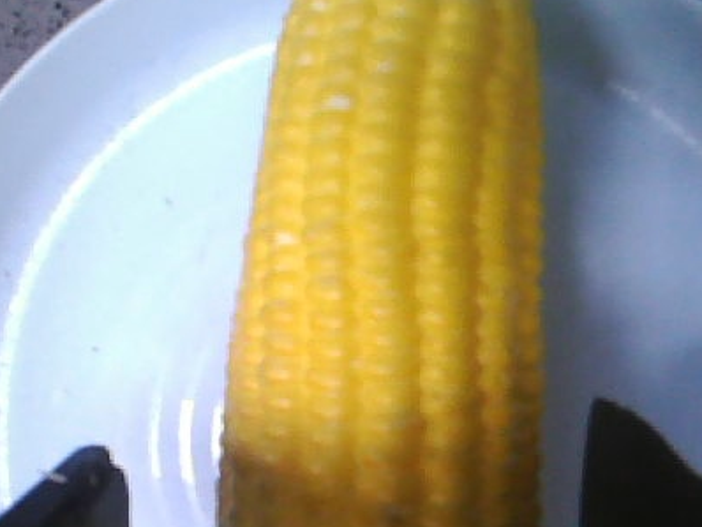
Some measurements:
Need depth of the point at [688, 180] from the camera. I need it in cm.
The point at [688, 180] has a depth from the camera of 14.0 centimeters.

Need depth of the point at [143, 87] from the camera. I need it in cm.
The point at [143, 87] has a depth from the camera of 16.4 centimeters.

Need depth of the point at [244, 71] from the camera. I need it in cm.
The point at [244, 71] has a depth from the camera of 16.3 centimeters.

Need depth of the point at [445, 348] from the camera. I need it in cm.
The point at [445, 348] has a depth from the camera of 11.1 centimeters.

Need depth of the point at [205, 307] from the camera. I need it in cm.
The point at [205, 307] has a depth from the camera of 16.8 centimeters.

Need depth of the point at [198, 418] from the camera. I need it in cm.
The point at [198, 418] has a depth from the camera of 16.7 centimeters.

